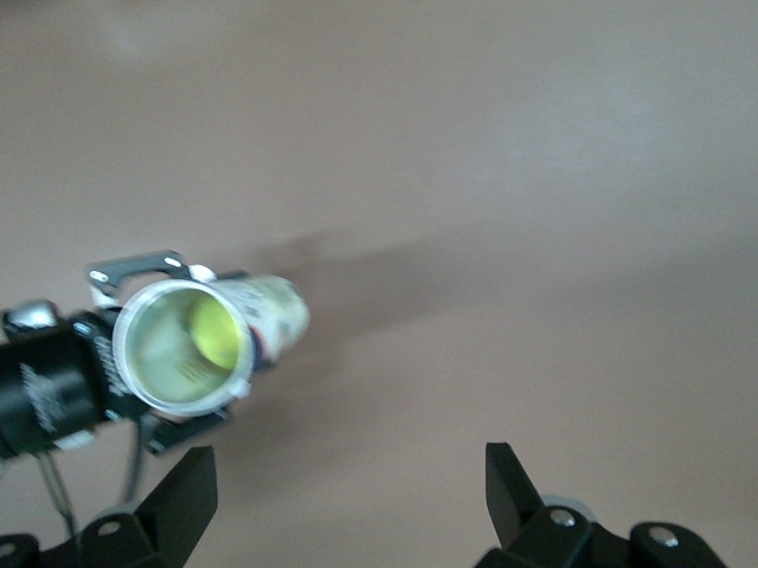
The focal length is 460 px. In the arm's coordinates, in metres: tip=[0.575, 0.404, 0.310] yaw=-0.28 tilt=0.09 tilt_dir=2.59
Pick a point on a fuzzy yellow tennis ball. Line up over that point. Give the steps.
Fuzzy yellow tennis ball: pixel (214, 331)
Where the gripper would land: (394, 316)
Error right in the picture: about -0.111 m
Error up in the picture: about 0.017 m, ignoring height (the point only appears below the landing spot because of the viewpoint)
Picture right, in the arm's axes = (cos(yaw), sin(yaw)) = (cos(-0.28), sin(-0.28)) = (0.961, -0.276)
Picture up, in the arm's axes = (-sin(yaw), cos(yaw)) = (0.276, 0.961)
Move = error right * picture right + error up * picture up = -0.111 * (0.961, -0.276) + 0.017 * (0.276, 0.961) = (-0.102, 0.047) m
Target = tip + move = (0.575, 0.404) + (-0.102, 0.047) = (0.473, 0.451) m
Distance to move = sqrt((-0.102)^2 + 0.047^2) = 0.112 m
Lined up already (within 0.02 m)? 0.112 >= 0.02, so no
